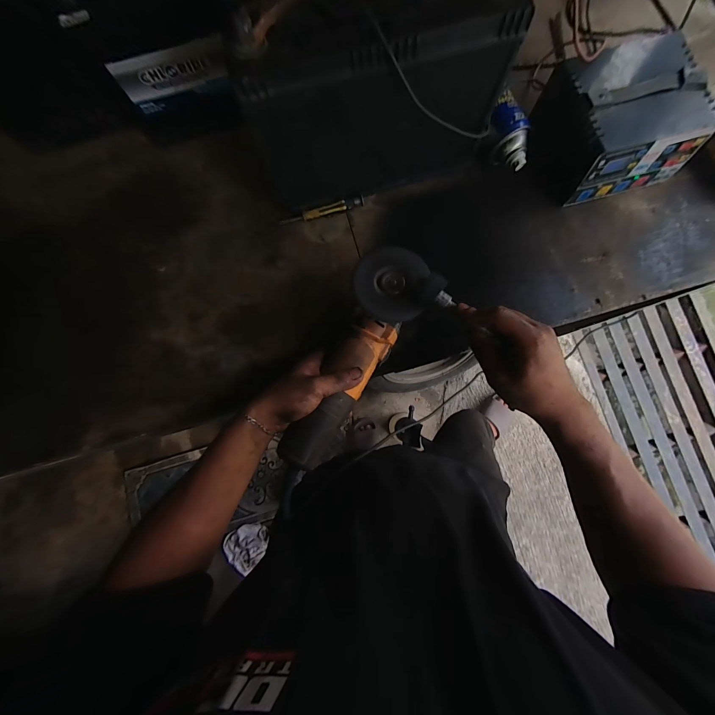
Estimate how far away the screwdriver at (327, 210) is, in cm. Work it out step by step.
Edge pixels: (279, 223), (364, 201)
Physical size across the view: about 13.6 cm
Size in pixels = sqrt((364 - 279)^2 + (223 - 201)^2) = 88 px
Focal length: about 310 px
Depth = focal length * physical size / size in pixels = 310 * 13.6 / 88 = 47.9 cm
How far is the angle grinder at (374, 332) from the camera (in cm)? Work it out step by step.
Edge pixels: (430, 269), (277, 454)
Physical size across the view: about 29.5 cm
Size in pixels = sqrt((430 - 277)^2 + (454 - 269)^2) = 240 px
Depth = focal length * physical size / size in pixels = 310 * 29.5 / 240 = 38.1 cm
